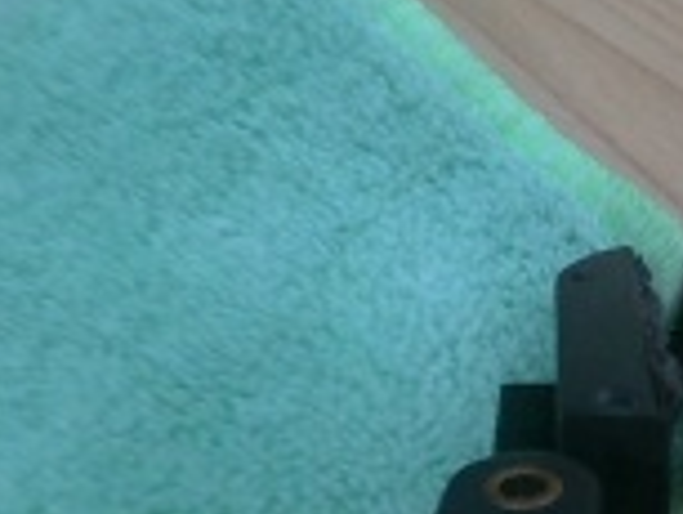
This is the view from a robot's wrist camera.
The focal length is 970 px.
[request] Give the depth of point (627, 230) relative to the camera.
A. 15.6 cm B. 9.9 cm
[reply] B
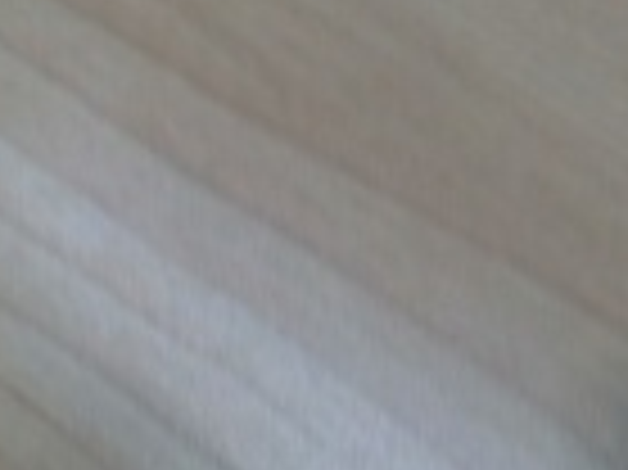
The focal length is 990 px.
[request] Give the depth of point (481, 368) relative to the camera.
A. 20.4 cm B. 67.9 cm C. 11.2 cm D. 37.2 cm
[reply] C
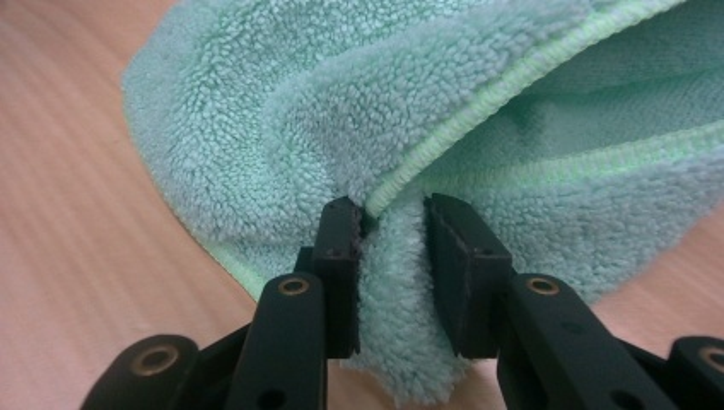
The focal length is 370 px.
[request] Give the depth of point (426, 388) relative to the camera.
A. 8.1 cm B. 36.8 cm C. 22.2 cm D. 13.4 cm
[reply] A
